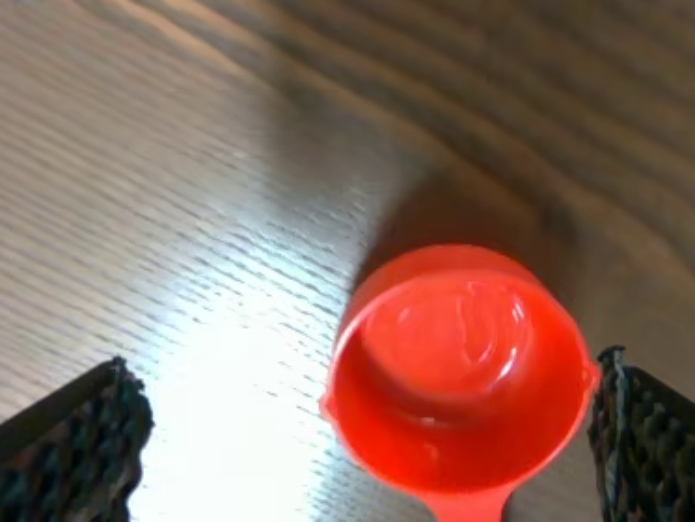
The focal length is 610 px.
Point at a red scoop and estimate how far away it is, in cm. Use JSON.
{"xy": [464, 373], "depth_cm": 17.6}
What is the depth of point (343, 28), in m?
0.167
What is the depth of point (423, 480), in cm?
15.9
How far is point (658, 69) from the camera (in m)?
0.168
